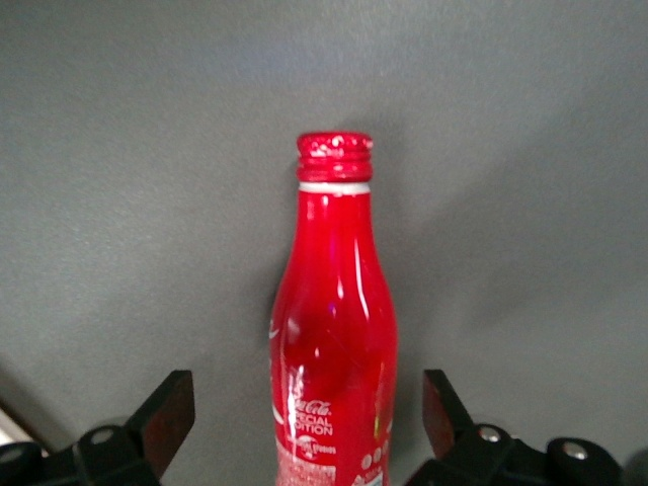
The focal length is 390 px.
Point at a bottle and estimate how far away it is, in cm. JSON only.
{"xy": [334, 334], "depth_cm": 14.0}
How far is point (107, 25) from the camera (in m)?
0.148
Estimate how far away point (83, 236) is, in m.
0.165
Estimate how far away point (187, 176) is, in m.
0.162
